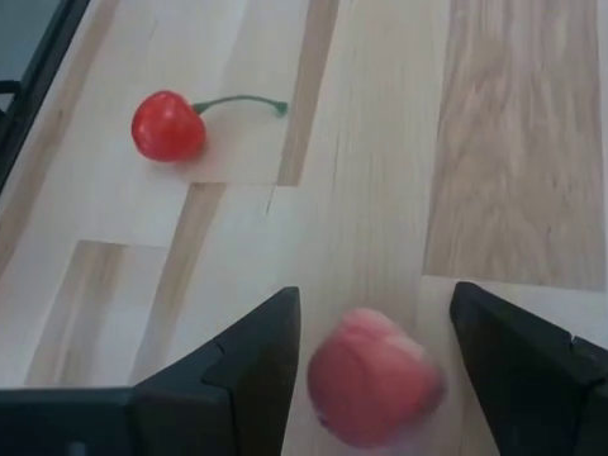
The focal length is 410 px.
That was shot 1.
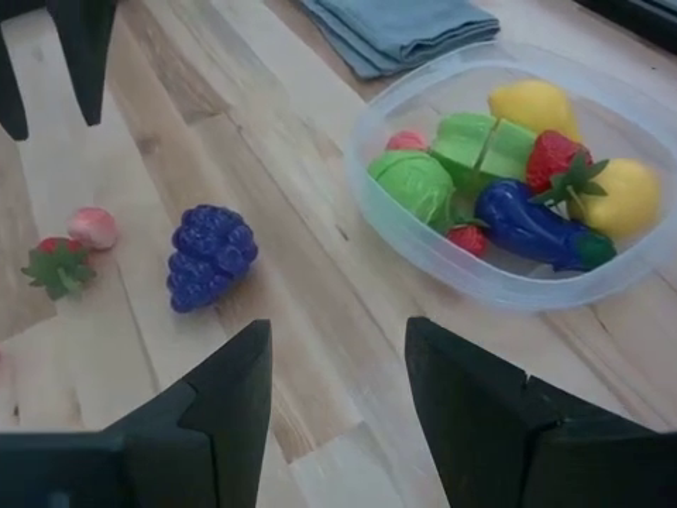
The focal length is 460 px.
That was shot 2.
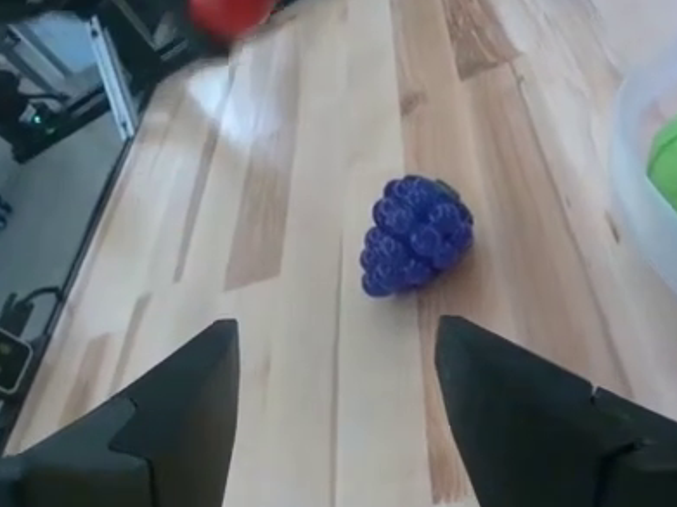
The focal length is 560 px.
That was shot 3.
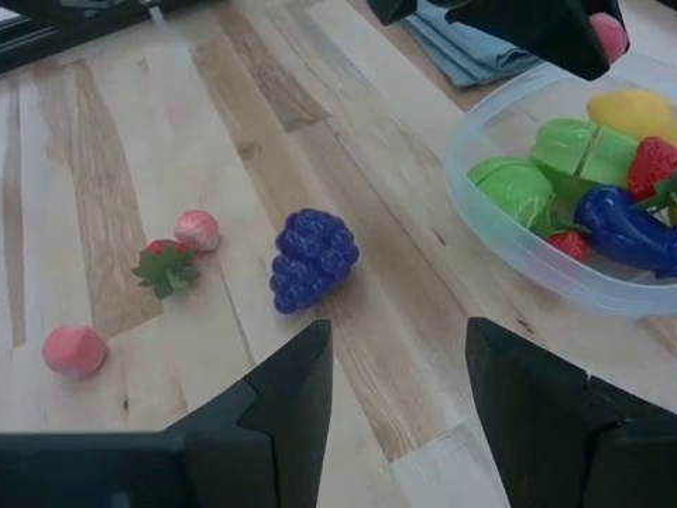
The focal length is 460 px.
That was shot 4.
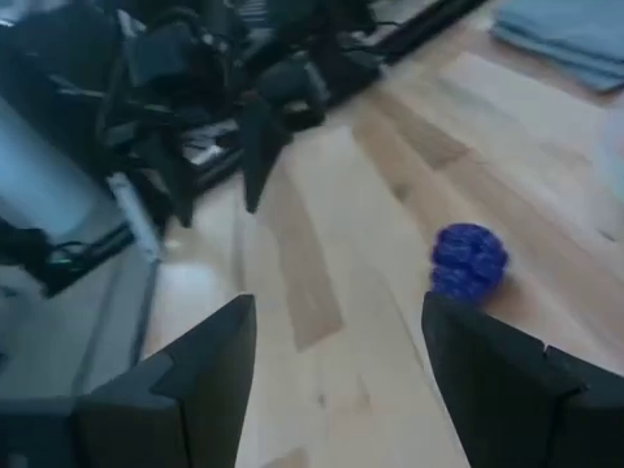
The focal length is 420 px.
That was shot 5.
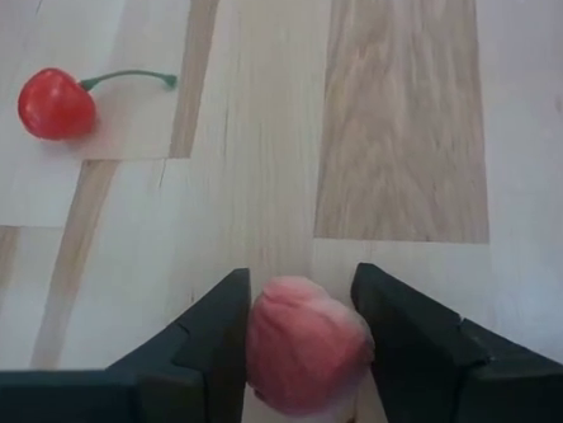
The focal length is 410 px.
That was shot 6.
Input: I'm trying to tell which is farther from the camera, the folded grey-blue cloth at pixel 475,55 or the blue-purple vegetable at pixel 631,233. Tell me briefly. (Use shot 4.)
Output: Farther: the folded grey-blue cloth
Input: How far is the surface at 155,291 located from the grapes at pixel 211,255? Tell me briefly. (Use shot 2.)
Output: 6.0 cm or so.
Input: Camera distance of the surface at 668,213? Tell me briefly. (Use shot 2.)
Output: The camera is 25.4 cm from the surface at 668,213.
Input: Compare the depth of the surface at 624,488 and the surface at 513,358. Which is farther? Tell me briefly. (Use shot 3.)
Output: The surface at 513,358, by depth.
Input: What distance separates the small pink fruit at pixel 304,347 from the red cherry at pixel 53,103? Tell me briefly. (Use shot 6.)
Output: roughly 10.7 cm
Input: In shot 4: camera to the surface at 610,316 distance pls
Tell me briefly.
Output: The depth is 24.9 cm.
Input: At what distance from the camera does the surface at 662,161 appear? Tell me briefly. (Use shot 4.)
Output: About 22.7 cm from the camera.
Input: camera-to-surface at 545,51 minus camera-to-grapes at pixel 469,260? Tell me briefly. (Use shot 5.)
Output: About 16.9 cm further away.
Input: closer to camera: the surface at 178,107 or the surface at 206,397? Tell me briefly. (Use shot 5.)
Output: The surface at 206,397 is closer.
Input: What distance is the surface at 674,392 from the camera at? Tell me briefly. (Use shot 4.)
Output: Around 22.1 cm.
